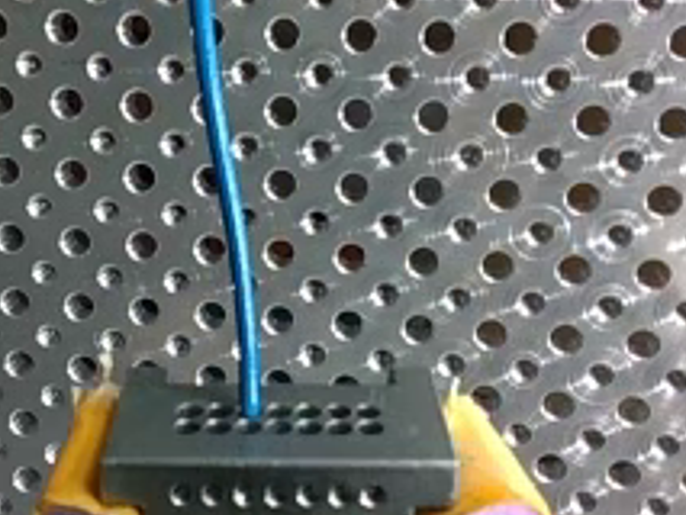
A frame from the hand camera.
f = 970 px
the depth at the dark grey connector located at (281, 471)?
10.9 cm
Less than 11 cm between the lens and the spot at pixel (98, 65)? (Y/N)
N
Can you tell how far the spot at pixel (636, 339) is from the camera?
27.6 cm
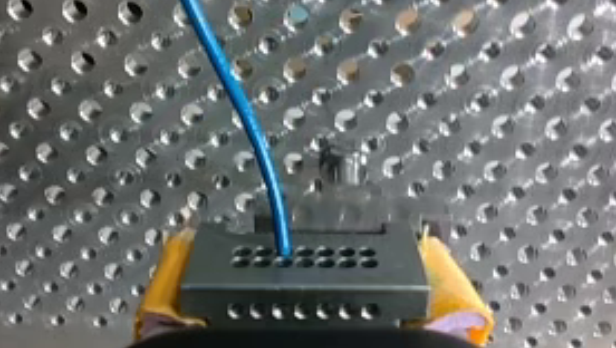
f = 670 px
the depth at the grey connector located at (306, 275)?
11.2 cm
Less than 10 cm between the lens and the spot at pixel (610, 12)? (Y/N)
N
Can you tell how far the small fixture stub located at (342, 168) is from the camera?
26.2 cm
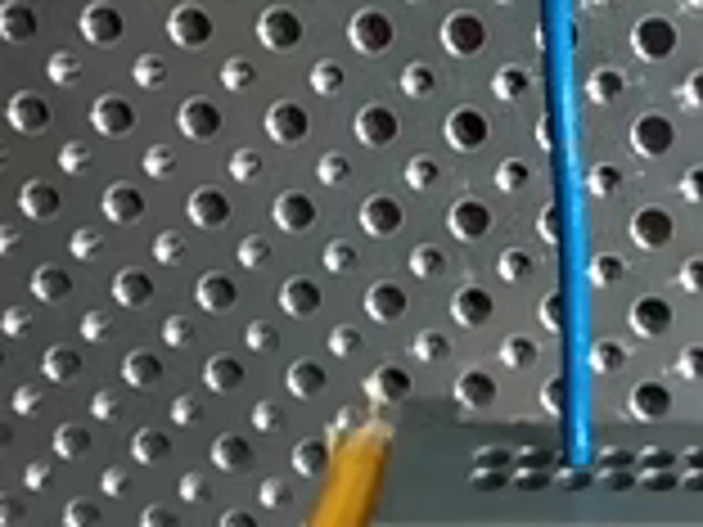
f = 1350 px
the depth at the spot at pixel (651, 466)?
11.6 cm
Less than 20 cm between the lens and the spot at pixel (655, 281)? (Y/N)
N
Can you tell how far the spot at pixel (389, 195) is from the camera?
29.9 cm
